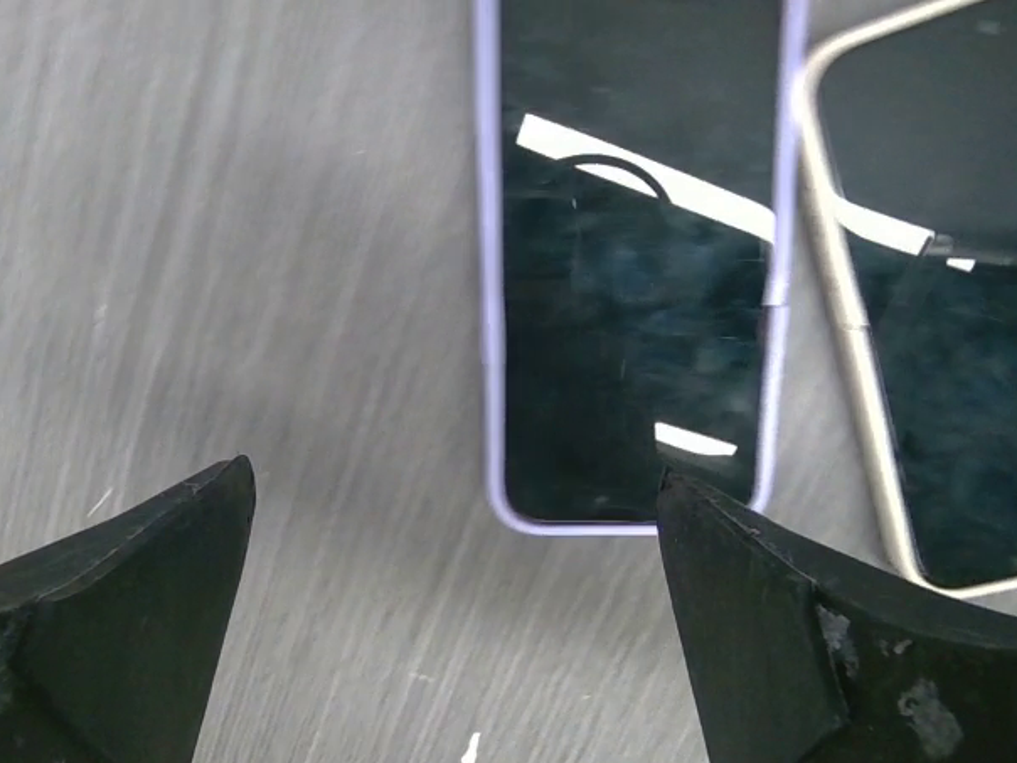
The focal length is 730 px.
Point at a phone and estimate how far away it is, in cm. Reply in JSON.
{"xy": [637, 169], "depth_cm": 18.3}
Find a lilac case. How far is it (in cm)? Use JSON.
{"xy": [494, 100], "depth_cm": 18.3}
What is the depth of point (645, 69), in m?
0.178
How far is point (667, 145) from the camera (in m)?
0.182
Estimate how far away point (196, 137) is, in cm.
20.2
